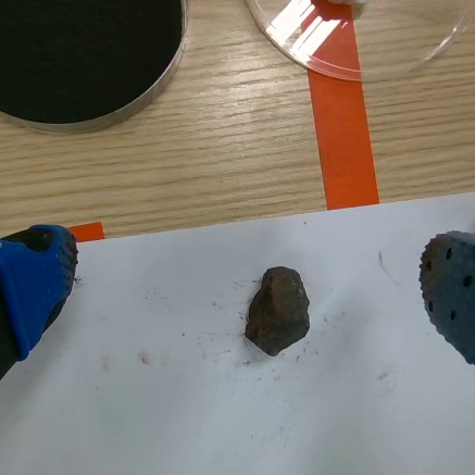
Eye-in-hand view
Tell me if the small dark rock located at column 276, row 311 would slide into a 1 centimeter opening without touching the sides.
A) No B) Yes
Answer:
A) No
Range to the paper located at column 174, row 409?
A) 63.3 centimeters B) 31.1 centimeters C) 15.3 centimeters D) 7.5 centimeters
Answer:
C) 15.3 centimeters
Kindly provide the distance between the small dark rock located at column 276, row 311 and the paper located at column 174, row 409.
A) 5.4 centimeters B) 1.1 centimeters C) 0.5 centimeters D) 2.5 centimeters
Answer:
A) 5.4 centimeters
